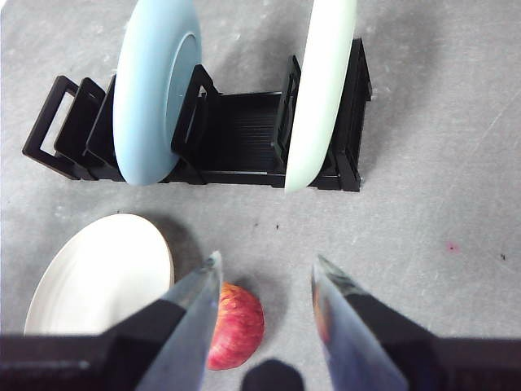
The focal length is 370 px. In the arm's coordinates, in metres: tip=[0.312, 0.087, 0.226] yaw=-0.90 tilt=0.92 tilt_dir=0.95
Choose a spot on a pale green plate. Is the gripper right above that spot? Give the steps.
Pale green plate: at (319, 90)
Going straight down, the gripper lands at: (349, 341)
Gap right in the image ≈ 0.017 m (as if seen from straight overhead; perspective puts the point's pixel left of the landing spot)
Gap up in the image ≈ 0.123 m
Image right, in the arm's axes = (cos(yaw), sin(yaw)) = (cos(-0.90), sin(-0.90)) = (0.622, -0.783)
Image up, in the arm's axes = (-sin(yaw), cos(yaw)) = (0.783, 0.622)
Move = gap right × image right + gap up × image up = 0.017 × (0.622, -0.783) + 0.123 × (0.783, 0.622) = (0.107, 0.063) m
Goal = tip + move = (0.312, 0.087) + (0.107, 0.063) = (0.419, 0.150) m
Distance to move = √(0.107² + 0.063²) = 0.124 m
Lined up (within 0.02 m)? 0.124 ≥ 0.02, so no
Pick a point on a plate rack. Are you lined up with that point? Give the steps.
Plate rack: at (237, 134)
Going straight down, the gripper lands at: (349, 341)
Gap right in the image ≈ -0.109 m
Gap up in the image ≈ 0.234 m
Image right, in the arm's axes = (cos(yaw), sin(yaw)) = (cos(-0.90), sin(-0.90)) = (0.622, -0.783)
Image up, in the arm's axes = (-sin(yaw), cos(yaw)) = (0.783, 0.622)
Move = gap right × image right + gap up × image up = -0.109 × (0.622, -0.783) + 0.234 × (0.783, 0.622) = (0.115, 0.231) m
Goal = tip + move = (0.312, 0.087) + (0.115, 0.231) = (0.427, 0.318) m
Distance to move = √(0.115² + 0.231²) = 0.258 m
Lined up (within 0.02 m)? 0.258 ≥ 0.02, so no
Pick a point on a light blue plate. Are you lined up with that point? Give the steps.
Light blue plate: at (155, 90)
Going straight down, the gripper lands at: (349, 341)
Gap right in the image ≈ -0.117 m
Gap up in the image ≈ 0.173 m
Image right, in the arm's axes = (cos(yaw), sin(yaw)) = (cos(-0.90), sin(-0.90)) = (0.622, -0.783)
Image up, in the arm's axes = (-sin(yaw), cos(yaw)) = (0.783, 0.622)
Move = gap right × image right + gap up × image up = -0.117 × (0.622, -0.783) + 0.173 × (0.783, 0.622) = (0.063, 0.199) m
Goal = tip + move = (0.312, 0.087) + (0.063, 0.199) = (0.375, 0.286) m
Distance to move = √(0.063² + 0.199²) = 0.209 m
Lined up (within 0.02 m)? 0.209 ≥ 0.02, so no
